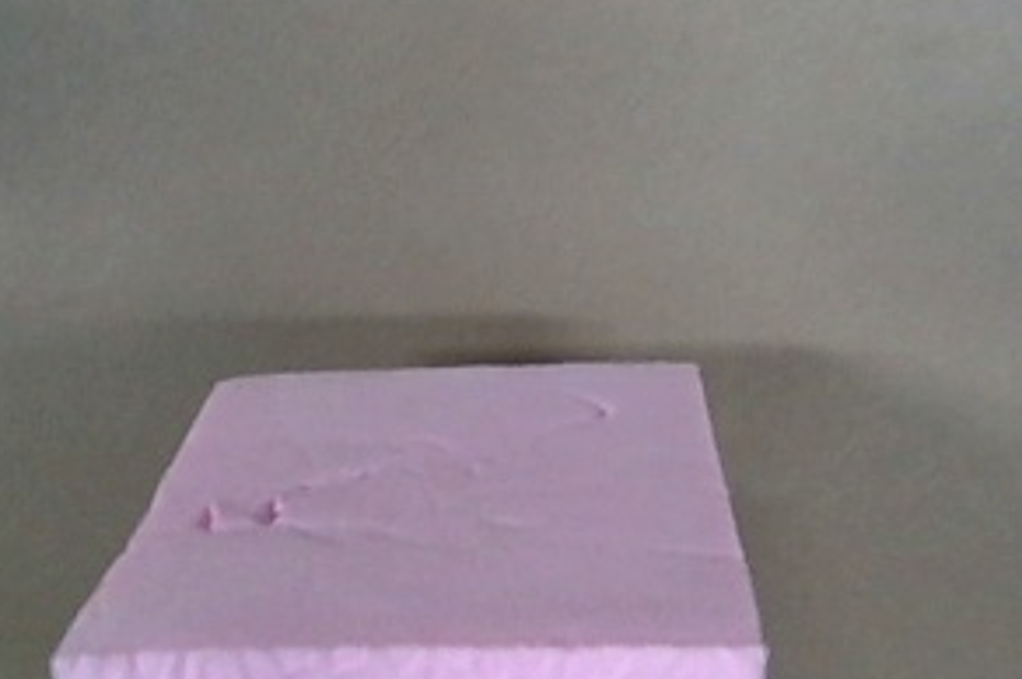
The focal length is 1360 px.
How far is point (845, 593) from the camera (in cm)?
21.0
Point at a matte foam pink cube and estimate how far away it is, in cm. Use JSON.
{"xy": [414, 600], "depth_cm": 11.7}
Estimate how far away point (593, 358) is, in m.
0.207
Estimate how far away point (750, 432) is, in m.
0.207
